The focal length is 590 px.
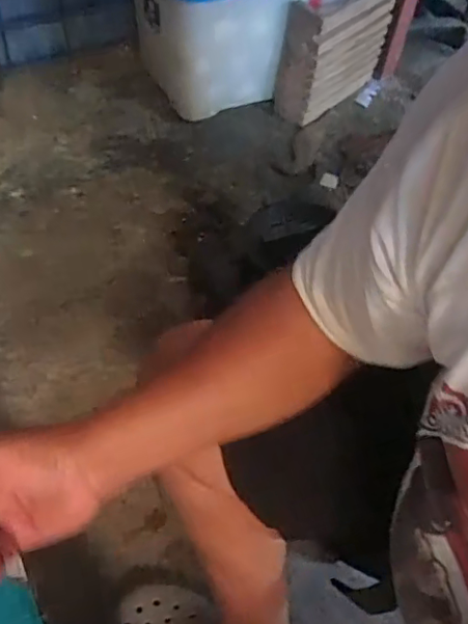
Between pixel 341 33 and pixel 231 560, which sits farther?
pixel 341 33

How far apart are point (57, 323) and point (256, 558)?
0.644 meters

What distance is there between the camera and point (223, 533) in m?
0.615

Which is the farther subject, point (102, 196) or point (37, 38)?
point (37, 38)

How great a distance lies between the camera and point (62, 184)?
4.366ft

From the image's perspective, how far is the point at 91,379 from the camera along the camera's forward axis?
1.032m

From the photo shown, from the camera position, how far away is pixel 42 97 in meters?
1.474

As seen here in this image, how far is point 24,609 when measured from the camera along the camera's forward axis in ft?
2.023

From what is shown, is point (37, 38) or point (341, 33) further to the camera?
point (37, 38)

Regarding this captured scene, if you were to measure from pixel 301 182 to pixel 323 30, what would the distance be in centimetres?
33.3

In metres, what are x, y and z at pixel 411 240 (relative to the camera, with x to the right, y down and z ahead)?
(0.080, -0.033, 0.266)

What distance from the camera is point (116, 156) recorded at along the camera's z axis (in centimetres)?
141.4

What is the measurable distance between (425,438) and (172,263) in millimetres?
886

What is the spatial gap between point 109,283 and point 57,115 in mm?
566

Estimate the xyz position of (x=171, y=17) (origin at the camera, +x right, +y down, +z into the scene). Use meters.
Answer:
(-0.133, -0.628, 1.235)

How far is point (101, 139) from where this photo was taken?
1.474m

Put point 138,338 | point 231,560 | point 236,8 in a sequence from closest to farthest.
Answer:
point 231,560 < point 138,338 < point 236,8

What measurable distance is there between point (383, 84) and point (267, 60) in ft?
1.291

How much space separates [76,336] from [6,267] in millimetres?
235

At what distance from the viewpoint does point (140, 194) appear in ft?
4.258

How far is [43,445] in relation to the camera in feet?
1.373

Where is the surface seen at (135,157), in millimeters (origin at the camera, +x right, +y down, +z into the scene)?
(-229, -359, 1350)

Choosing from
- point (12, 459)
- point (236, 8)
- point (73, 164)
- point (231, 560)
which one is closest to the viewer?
point (12, 459)
